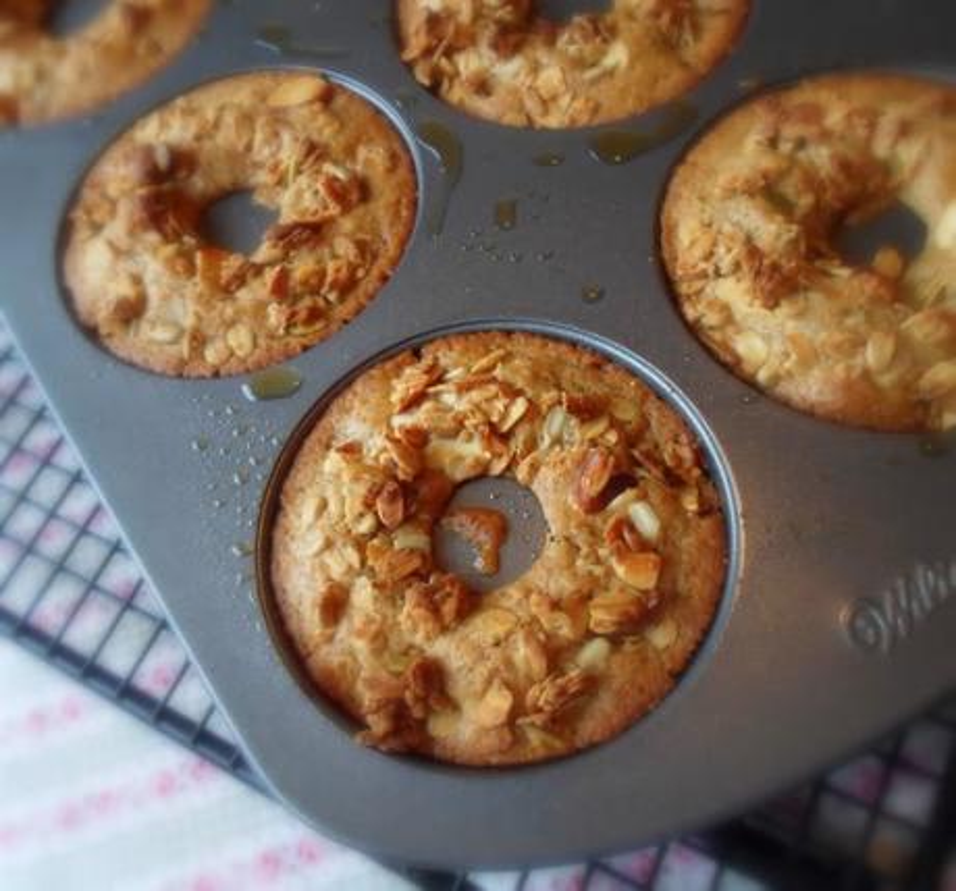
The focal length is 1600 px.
**Between the chopped nut piece at pixel (435, 605) and the baked doughnut at pixel (537, 619), what's the distance? Tell me briefly.**
1.9 cm

**How far off is the chopped nut piece at pixel (435, 605) from whoever took this picture? Tell me briefly.**
Approximately 29.0 cm.

**So how far away from us is the spot at (819, 657) in this picture? Tell me briefly.**
About 27.3 cm from the camera.

**How much distance lies between the spot at (454, 387) and the spot at (819, 657), point to point? Tell me briefly.**
~8.6 cm

**What's the z-distance of the spot at (753, 219) from the camera? Tell me briefly.**
Estimated at 31.6 cm.

**camera to the baked doughnut at pixel (537, 619) distance pls
Answer in a sentence.**
The baked doughnut at pixel (537, 619) sits about 28.7 cm away.

**Give me the depth of the spot at (880, 204). Tell me briefly.**
Close to 32.3 cm.

